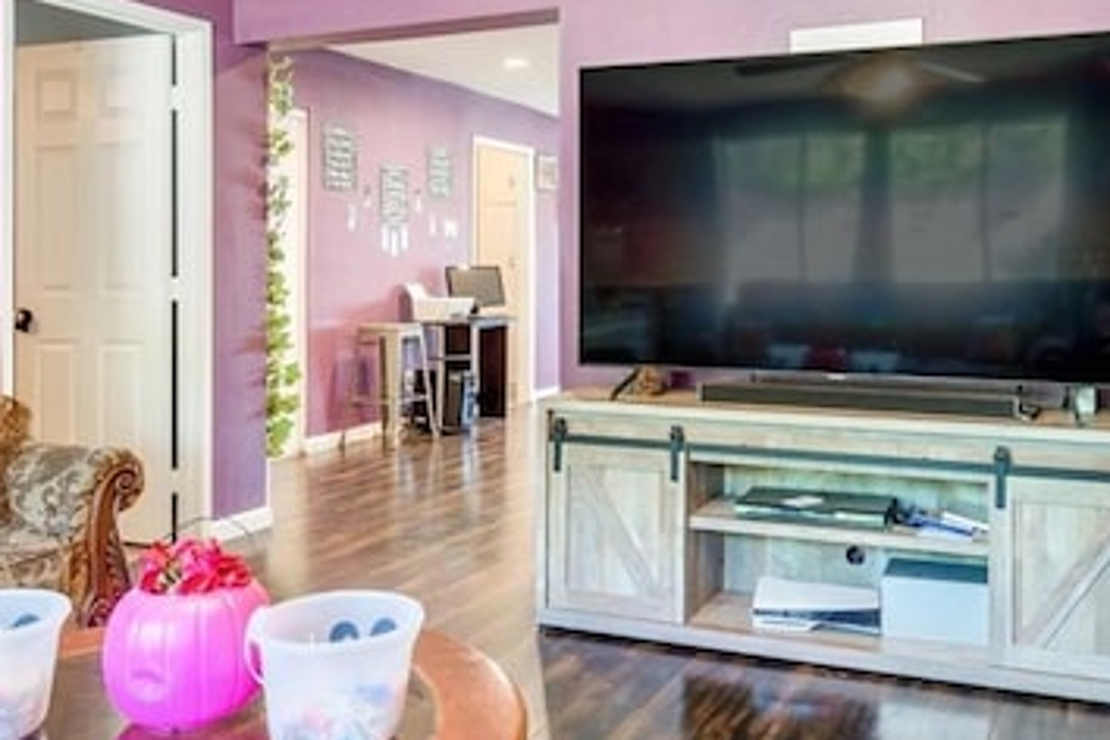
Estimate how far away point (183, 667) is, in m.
1.40
